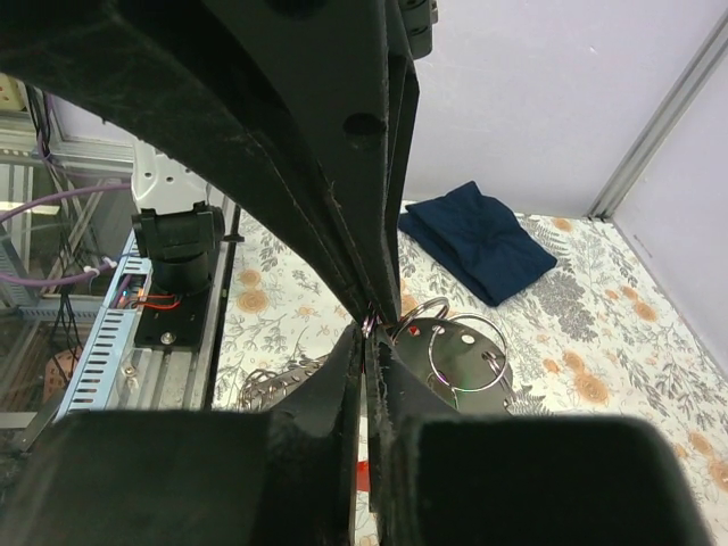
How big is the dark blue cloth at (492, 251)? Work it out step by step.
Physical size ≈ 21.2 cm
Edge pixels: (432, 199), (529, 284)
Size in pixels = √((529 − 432)² + (284 − 199)²) = 129 px
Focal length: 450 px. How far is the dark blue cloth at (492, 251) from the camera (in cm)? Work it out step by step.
Depth = focal length × physical size / size in pixels = 450 × 21.2 / 129 = 74.0 cm
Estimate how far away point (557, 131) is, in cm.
79.3
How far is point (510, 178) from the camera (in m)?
0.86
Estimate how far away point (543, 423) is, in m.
0.03
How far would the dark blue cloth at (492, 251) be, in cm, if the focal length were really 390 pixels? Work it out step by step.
Depth = focal length × physical size / size in pixels = 390 × 21.2 / 129 = 64.1 cm
